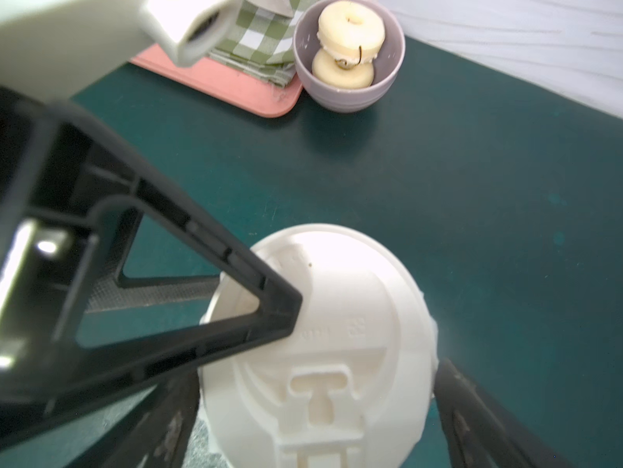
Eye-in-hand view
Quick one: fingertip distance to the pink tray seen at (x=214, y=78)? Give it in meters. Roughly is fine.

approximately 0.36 meters

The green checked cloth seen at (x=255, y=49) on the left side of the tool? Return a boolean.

true

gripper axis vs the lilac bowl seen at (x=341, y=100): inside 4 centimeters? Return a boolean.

false

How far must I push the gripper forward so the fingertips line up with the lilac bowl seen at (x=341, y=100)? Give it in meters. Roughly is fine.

approximately 0.25 meters

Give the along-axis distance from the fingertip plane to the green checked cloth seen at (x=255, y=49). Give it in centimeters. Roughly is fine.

approximately 35 centimeters

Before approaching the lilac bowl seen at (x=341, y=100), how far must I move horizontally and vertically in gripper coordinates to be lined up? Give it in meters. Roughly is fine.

right 0.04 meters / up 0.08 meters

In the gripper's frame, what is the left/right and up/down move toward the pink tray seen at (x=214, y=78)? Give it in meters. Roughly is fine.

left 0.12 meters / up 0.10 meters

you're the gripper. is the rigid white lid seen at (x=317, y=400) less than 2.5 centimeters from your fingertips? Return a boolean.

true

